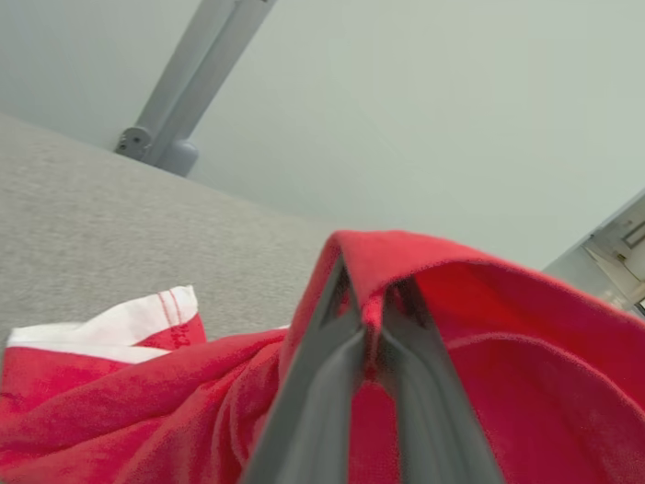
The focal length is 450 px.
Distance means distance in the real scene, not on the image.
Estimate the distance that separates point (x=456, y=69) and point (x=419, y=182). about 22.4 cm
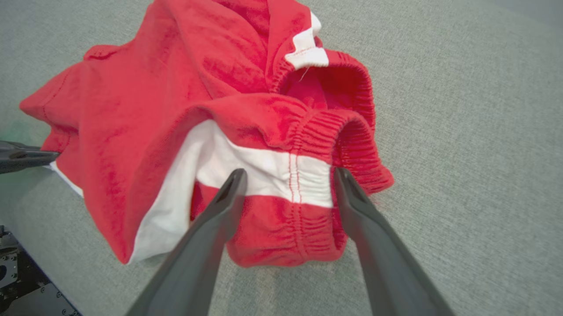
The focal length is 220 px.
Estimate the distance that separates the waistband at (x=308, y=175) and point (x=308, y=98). about 6.6 cm
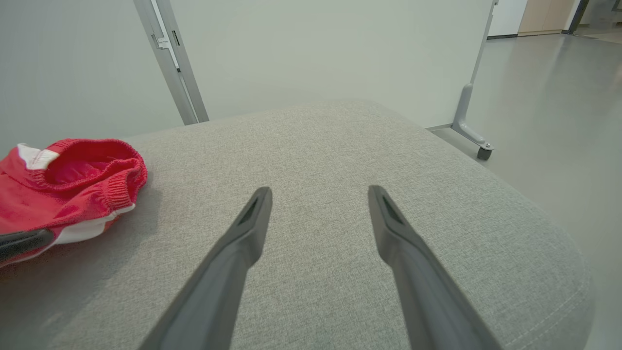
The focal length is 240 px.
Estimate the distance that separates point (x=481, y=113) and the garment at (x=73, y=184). about 158.4 cm
